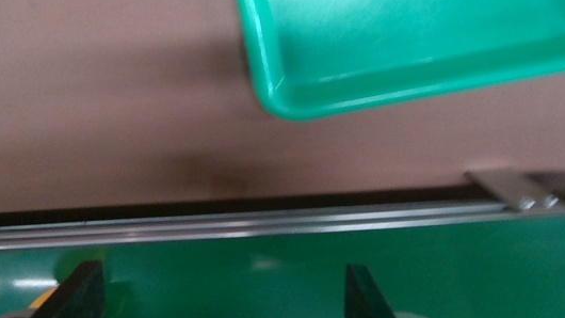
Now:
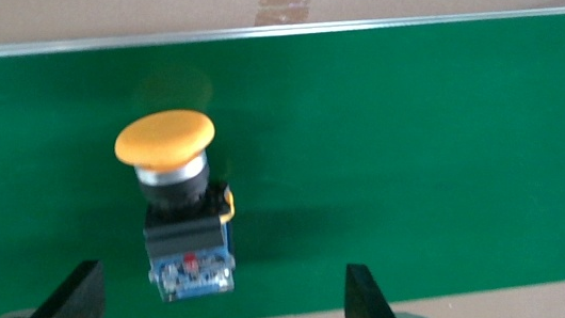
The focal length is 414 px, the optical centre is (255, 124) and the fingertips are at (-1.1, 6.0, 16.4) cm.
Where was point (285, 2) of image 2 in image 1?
[230, 182]
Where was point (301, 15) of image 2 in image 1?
[242, 189]
